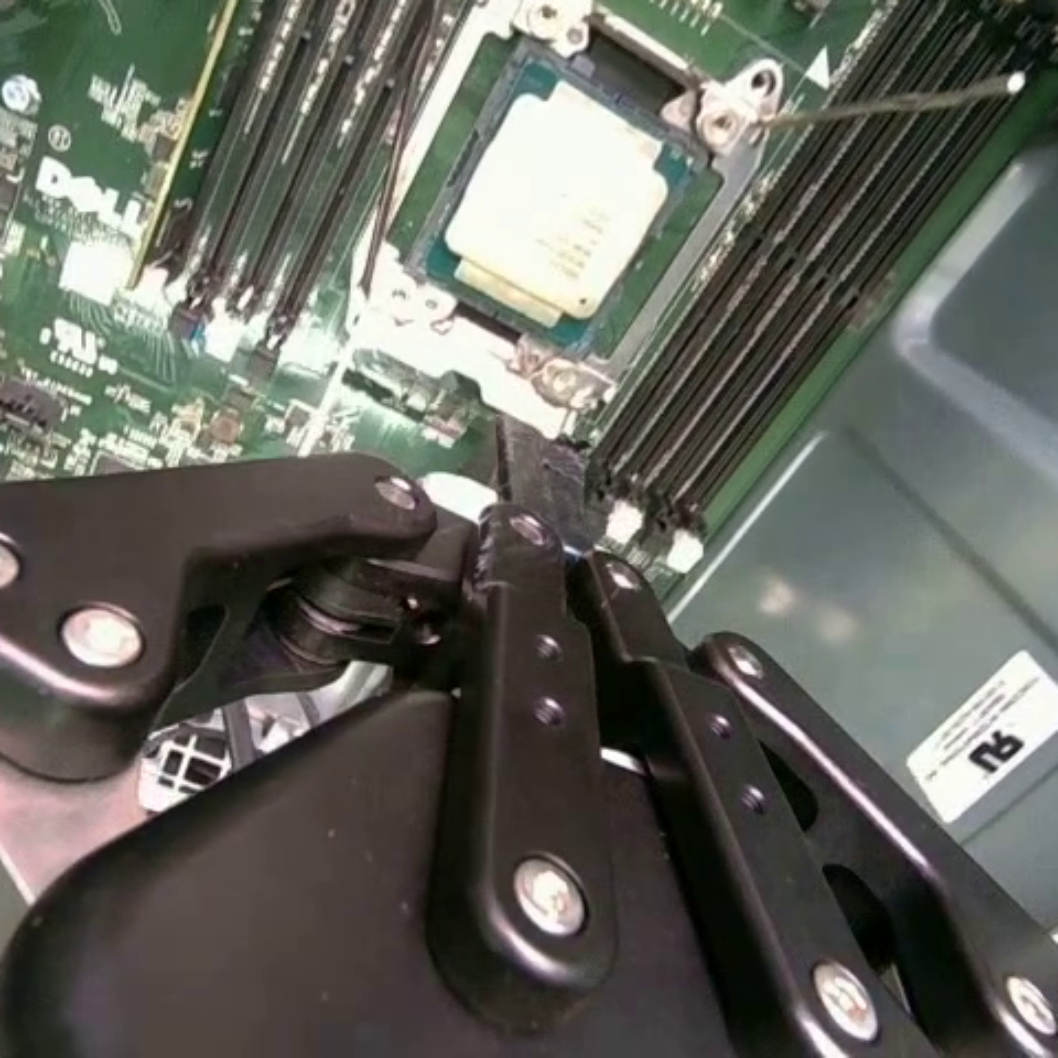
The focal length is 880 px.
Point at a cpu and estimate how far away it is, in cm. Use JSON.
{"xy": [560, 199], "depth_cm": 20.4}
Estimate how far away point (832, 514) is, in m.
0.22
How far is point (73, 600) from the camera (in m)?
0.07
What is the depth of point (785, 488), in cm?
24.1
